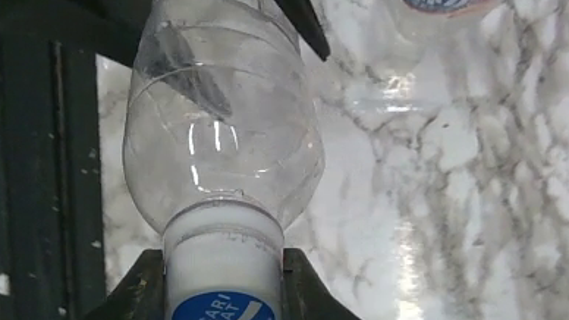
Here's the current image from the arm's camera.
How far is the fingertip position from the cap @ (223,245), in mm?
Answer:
17 millimeters
